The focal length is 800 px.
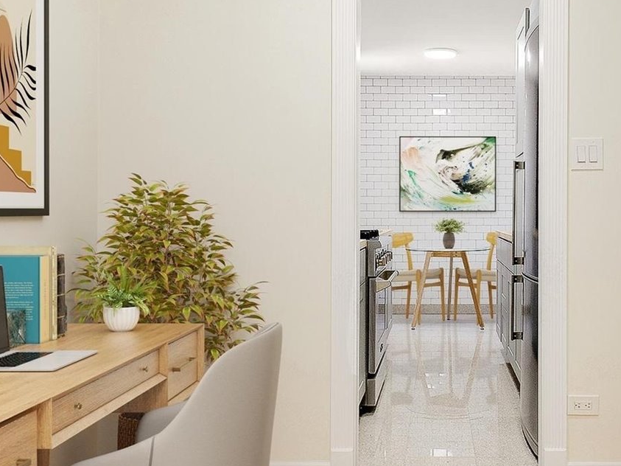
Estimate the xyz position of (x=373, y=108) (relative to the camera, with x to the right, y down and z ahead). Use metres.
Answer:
(0.74, -1.41, 9.16)

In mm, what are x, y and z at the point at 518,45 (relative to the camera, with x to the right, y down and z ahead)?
(1208, -1094, 4539)

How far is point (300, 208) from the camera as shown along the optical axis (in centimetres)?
359

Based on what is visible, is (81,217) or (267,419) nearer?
(267,419)

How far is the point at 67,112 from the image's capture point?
3.46 m

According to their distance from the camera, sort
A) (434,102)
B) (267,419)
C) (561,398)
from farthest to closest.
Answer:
(434,102) > (561,398) > (267,419)

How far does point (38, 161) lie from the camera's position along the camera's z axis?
10.5 ft

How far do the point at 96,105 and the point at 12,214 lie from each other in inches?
35.3

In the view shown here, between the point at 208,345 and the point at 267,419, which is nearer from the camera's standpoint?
the point at 267,419

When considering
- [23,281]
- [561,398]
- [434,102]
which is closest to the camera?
[23,281]

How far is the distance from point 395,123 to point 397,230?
1.22 m

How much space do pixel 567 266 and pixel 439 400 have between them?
1947 mm

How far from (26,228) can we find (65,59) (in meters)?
0.74

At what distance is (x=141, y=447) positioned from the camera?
6.56 ft

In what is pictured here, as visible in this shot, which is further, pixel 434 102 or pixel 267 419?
pixel 434 102

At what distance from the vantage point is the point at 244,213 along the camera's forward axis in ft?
11.9

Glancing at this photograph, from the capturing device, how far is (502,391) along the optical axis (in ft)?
17.0

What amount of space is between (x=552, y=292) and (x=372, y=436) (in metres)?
1.42

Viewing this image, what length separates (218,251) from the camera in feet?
11.8

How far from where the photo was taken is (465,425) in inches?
174

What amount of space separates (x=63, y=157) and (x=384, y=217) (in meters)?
5.99

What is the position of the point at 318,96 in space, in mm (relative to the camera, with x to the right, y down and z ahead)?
(46, -594, 3557)

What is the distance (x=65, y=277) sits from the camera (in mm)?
3437
